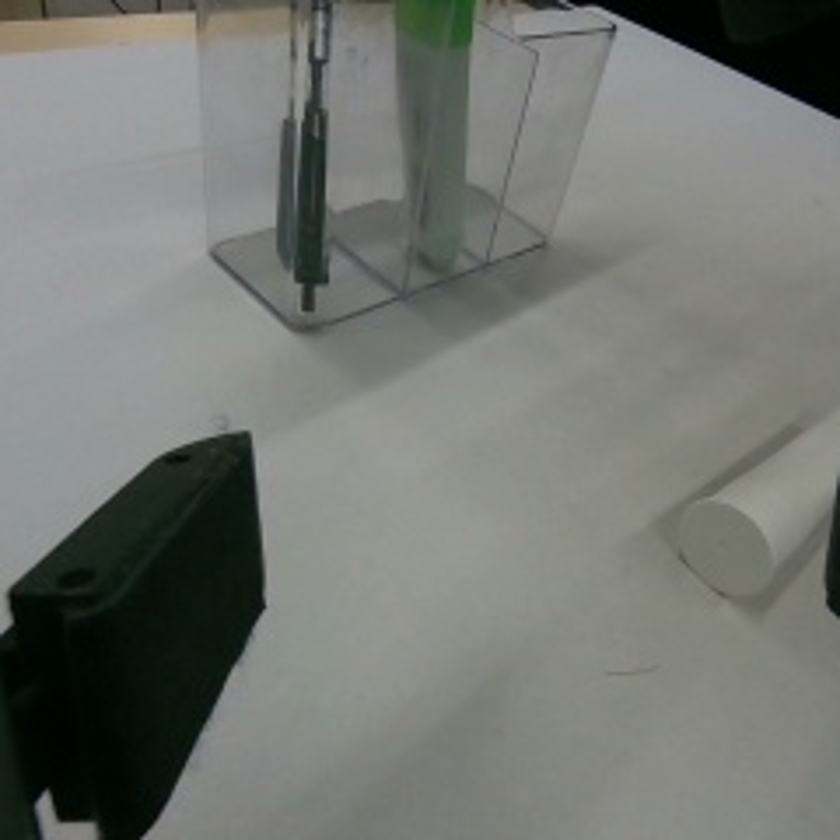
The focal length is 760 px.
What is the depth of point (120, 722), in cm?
6.4
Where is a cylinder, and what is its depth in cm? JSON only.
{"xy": [761, 519], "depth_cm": 18.7}
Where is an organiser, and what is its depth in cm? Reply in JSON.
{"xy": [411, 159], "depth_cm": 22.5}
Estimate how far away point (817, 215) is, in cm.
40.1
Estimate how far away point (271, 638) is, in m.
0.165
